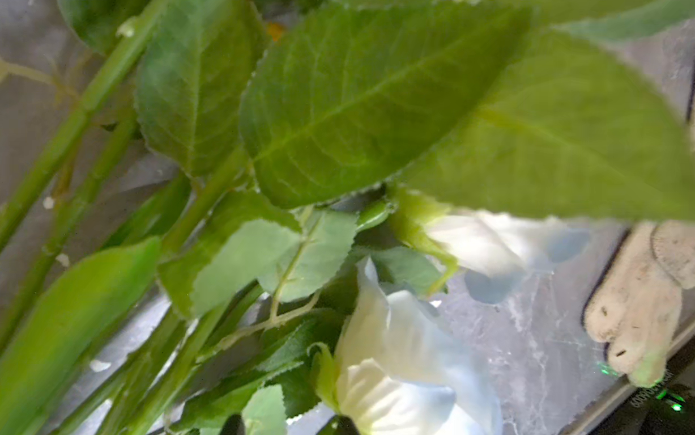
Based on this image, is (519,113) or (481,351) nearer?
(519,113)

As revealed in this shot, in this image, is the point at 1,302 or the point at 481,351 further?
the point at 481,351

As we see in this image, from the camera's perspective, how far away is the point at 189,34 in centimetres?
9.1

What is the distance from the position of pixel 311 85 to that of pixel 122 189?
0.078 m

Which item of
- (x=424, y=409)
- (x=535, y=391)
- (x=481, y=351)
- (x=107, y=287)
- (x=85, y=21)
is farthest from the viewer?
(x=535, y=391)

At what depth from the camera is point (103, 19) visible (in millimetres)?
96

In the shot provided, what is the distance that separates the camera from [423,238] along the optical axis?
0.141 metres

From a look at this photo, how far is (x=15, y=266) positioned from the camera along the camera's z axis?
0.103 meters

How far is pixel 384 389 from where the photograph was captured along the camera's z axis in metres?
0.122

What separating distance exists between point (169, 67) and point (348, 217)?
2.92 inches

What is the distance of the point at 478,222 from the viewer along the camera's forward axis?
130 mm

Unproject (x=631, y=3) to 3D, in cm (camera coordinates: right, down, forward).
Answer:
(4.6, -3.3, 7.2)

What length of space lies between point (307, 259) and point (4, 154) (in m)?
0.101

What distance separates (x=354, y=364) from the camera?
0.132 meters

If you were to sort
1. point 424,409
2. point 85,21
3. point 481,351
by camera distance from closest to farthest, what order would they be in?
point 85,21 < point 424,409 < point 481,351

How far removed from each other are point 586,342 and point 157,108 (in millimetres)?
290

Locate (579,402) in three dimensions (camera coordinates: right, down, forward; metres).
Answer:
(0.151, 0.117, 0.284)

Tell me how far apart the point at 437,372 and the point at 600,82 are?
0.084m

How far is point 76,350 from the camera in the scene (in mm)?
73

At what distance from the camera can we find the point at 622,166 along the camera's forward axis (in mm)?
58

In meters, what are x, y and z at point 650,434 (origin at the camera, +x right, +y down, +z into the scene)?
(0.203, 0.140, 0.298)

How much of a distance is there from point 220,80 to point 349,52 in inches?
1.44

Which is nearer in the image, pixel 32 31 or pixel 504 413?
pixel 32 31
